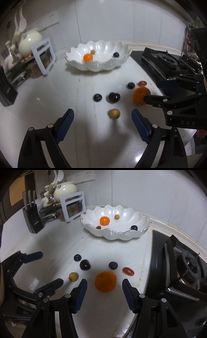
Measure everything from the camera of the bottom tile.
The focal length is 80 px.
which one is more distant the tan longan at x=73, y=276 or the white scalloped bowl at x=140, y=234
the white scalloped bowl
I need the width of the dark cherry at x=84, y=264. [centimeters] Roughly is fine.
about 3cm
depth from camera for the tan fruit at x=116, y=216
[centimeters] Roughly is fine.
about 36cm
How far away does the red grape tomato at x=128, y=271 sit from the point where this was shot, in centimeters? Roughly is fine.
about 18cm
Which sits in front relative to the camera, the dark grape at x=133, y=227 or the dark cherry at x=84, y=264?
the dark cherry
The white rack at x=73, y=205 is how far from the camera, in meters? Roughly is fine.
about 0.37m
